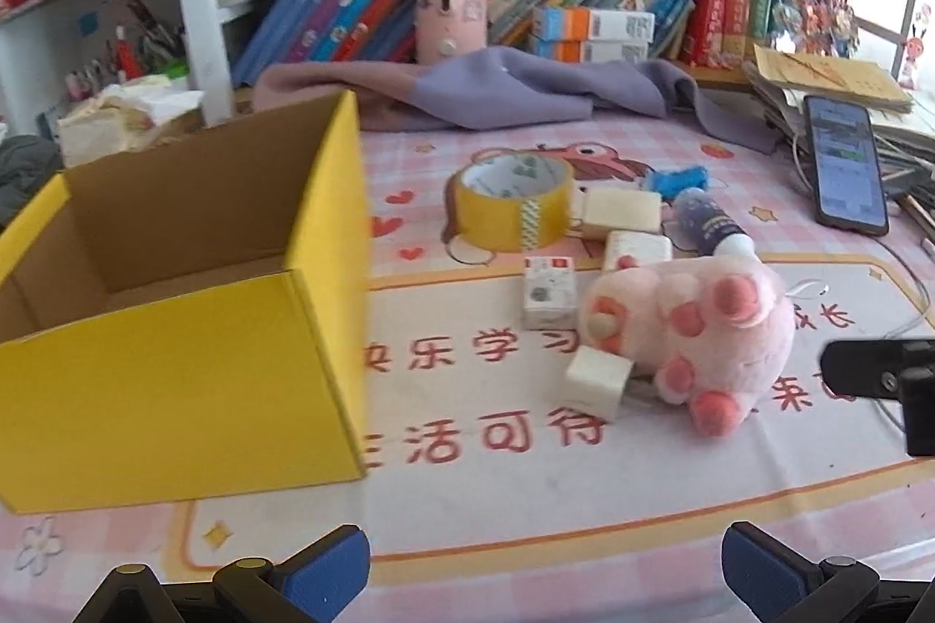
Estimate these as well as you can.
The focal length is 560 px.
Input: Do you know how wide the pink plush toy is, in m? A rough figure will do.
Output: 0.09 m.
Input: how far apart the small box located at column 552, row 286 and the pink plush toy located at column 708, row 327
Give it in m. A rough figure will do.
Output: 0.11 m.
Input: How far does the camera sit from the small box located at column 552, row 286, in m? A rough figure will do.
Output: 0.33 m.
